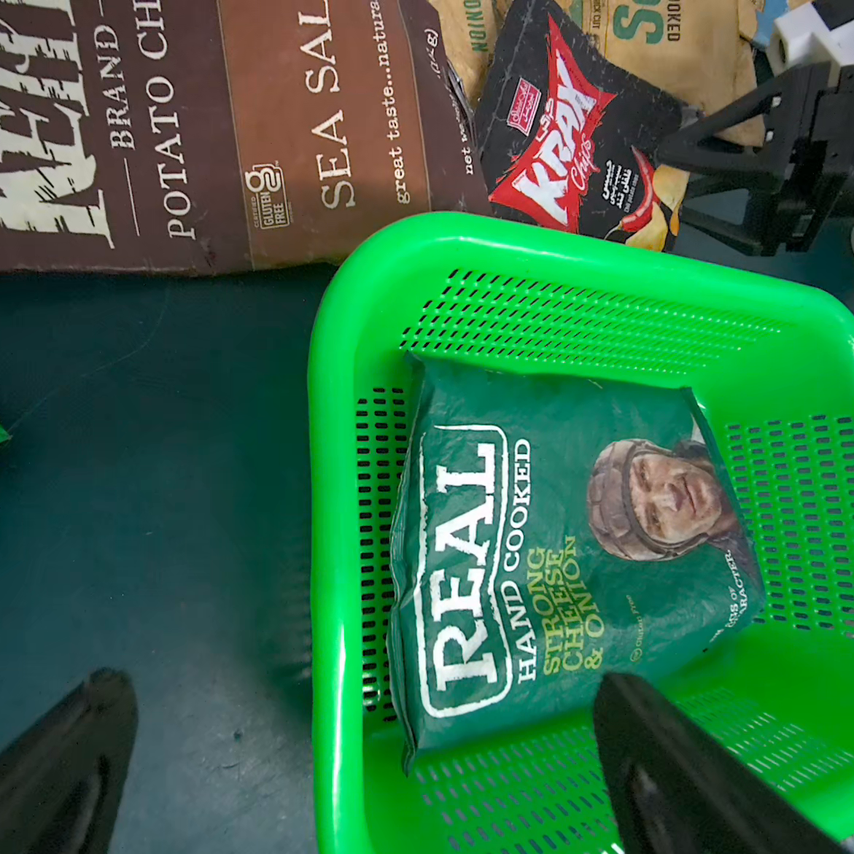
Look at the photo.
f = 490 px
Input: Would turning the camera to the left make the dark green REAL bag at column 575, row 560 drift toward the edge of the frame?
A. yes
B. no
Output: A
Input: A puck slides from the dark green REAL bag at column 575, row 560 horizontally toward the right border of the image. Will it go over the image's central vertical line?
A. no
B. yes
Output: A
